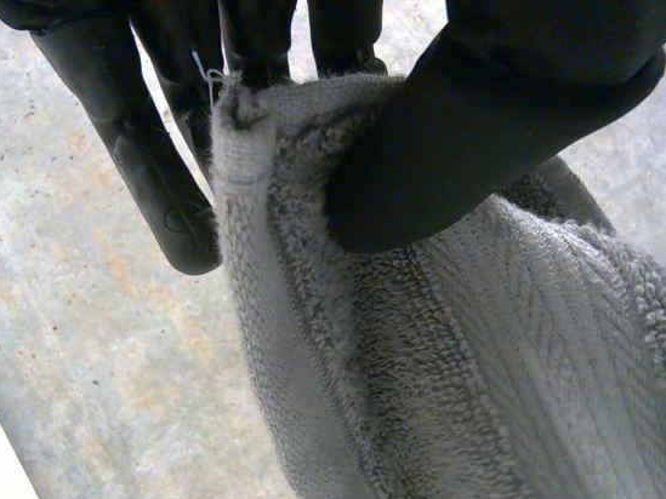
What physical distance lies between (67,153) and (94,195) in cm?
7.7

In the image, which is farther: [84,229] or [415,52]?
[415,52]

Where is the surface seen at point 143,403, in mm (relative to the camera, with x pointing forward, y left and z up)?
(631, 256, -210)

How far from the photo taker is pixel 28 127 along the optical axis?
69.1 cm

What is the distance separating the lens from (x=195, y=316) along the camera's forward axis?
667mm

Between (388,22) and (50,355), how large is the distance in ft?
2.428

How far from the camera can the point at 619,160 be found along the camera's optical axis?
32.73 inches

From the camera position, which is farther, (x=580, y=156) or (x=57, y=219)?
(x=580, y=156)

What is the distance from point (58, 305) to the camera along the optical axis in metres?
0.643

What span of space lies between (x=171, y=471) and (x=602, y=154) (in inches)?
33.39

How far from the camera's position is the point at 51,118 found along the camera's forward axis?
69.9 centimetres

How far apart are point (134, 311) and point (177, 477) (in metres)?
0.232

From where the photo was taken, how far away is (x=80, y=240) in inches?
26.26

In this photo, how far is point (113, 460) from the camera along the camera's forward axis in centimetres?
61.0

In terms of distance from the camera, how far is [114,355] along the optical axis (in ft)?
2.097

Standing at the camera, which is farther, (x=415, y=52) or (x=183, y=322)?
(x=415, y=52)

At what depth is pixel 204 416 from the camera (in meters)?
0.640

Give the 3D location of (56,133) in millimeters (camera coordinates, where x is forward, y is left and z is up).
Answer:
(695, 407, 170)

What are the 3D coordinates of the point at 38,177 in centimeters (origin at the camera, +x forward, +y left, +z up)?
(67.7, 42.4, 10.4)

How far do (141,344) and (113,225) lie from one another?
17.6cm

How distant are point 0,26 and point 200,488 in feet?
2.431
